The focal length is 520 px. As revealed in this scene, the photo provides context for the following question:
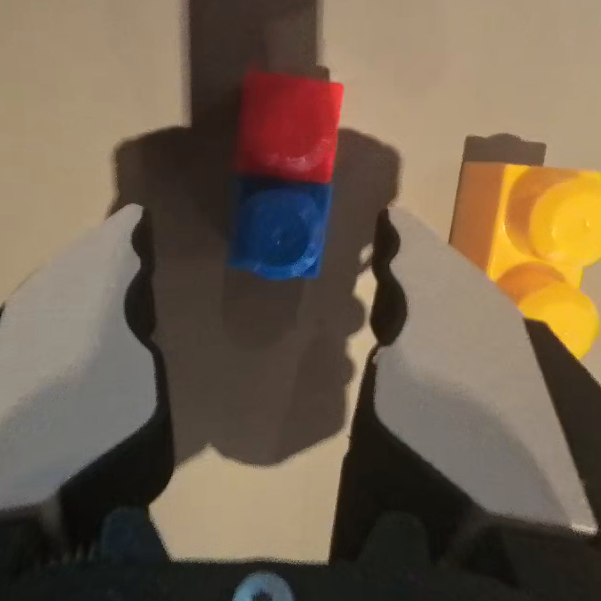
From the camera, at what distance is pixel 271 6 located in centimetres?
18.1

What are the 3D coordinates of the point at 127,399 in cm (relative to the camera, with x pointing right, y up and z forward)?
(-2.5, -1.4, 7.5)

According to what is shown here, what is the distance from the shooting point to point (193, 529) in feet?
0.793

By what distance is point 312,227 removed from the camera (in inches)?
5.89

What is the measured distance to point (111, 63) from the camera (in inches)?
7.20

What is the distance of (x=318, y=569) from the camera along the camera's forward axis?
0.056 metres

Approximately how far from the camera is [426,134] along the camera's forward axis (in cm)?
19.8

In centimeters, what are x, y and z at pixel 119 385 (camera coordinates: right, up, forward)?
(-2.7, -1.2, 7.7)

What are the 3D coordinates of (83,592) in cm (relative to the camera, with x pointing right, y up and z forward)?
(-2.1, -2.8, 5.2)

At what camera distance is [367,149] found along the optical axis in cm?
19.9

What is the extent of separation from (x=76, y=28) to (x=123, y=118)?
0.120 ft

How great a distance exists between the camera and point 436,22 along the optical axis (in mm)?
187

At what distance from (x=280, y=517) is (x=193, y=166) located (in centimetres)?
15.9

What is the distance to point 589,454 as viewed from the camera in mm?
74

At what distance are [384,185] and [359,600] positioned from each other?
17.0 centimetres
